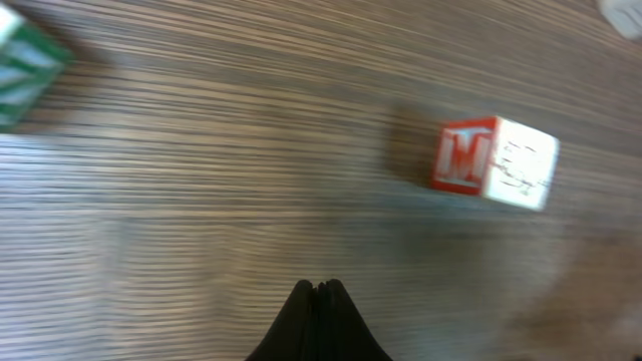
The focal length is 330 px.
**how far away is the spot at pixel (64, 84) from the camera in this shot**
0.096 metres

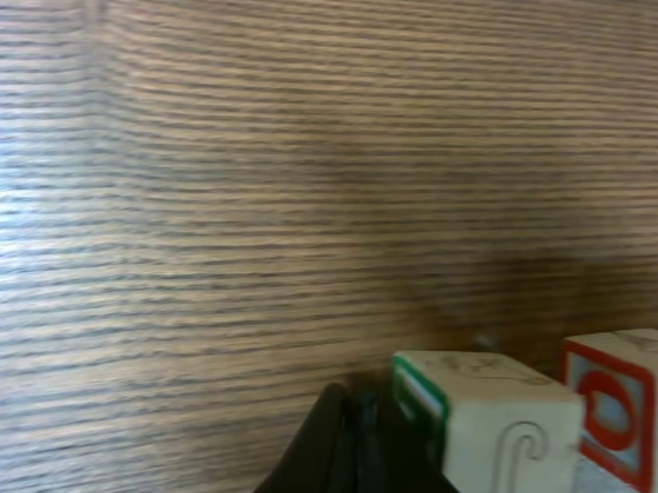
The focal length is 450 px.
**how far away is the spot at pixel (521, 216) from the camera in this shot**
0.114 metres

